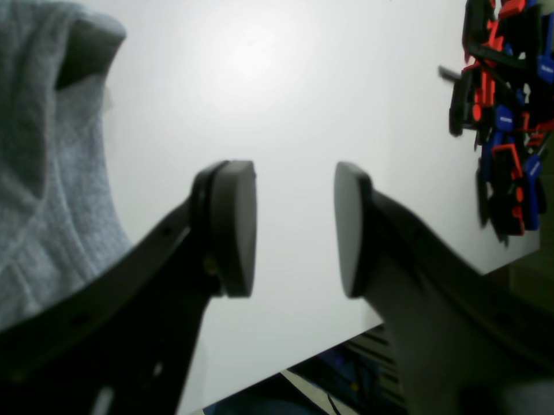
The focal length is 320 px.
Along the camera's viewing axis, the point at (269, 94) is 263 millimetres out.
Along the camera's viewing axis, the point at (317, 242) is 303 millimetres out.
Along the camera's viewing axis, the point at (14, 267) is 169 millimetres out.
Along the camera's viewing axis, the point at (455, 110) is 412 millimetres out.
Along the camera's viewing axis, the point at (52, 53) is 149 millimetres out.
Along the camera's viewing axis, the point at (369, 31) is 327 millimetres out.
